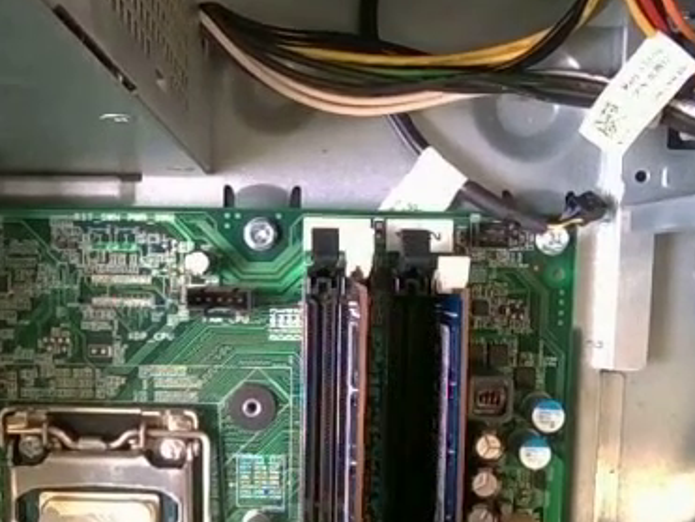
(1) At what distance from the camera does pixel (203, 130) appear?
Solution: Close to 17.7 cm.
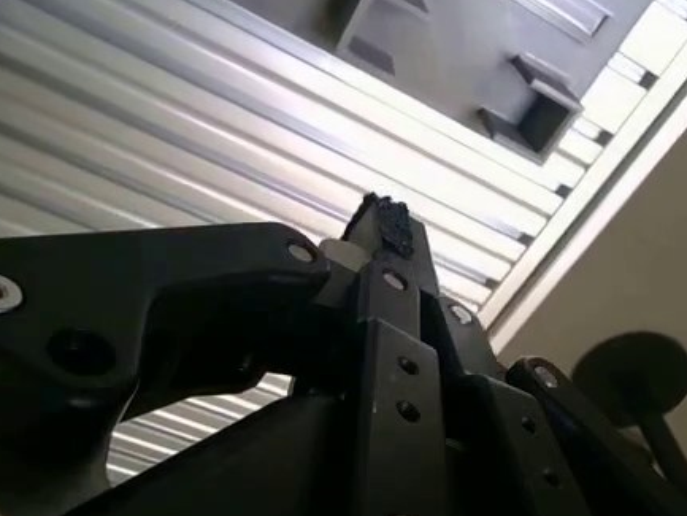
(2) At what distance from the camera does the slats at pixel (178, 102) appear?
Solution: Close to 35.8 cm.
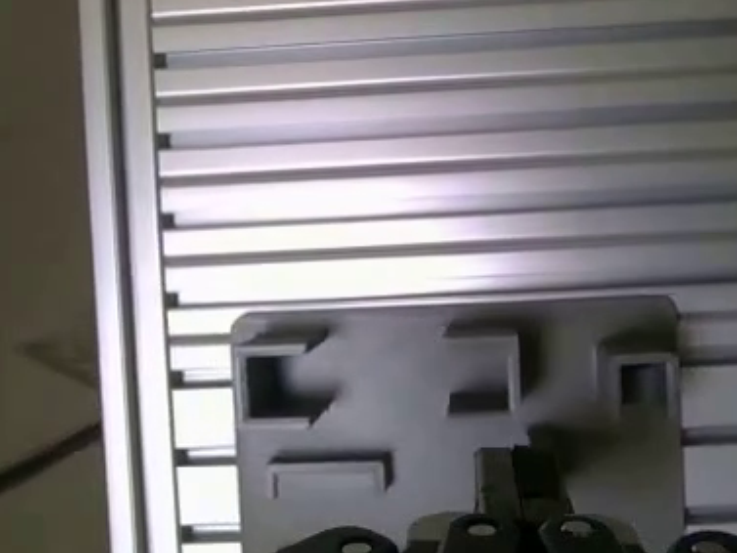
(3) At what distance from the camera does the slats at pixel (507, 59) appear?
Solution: Close to 36.4 cm.
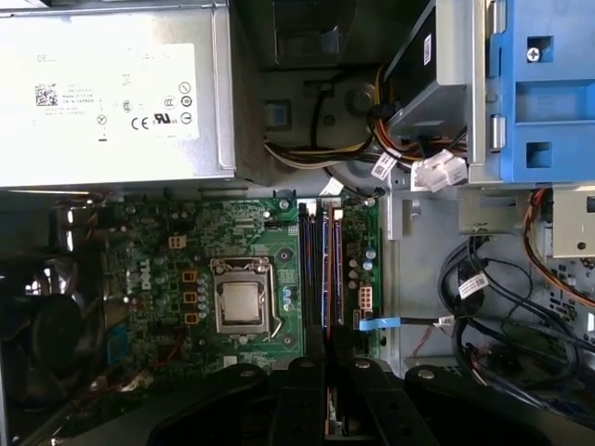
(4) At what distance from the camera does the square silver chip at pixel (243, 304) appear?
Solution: Close to 31.4 cm.
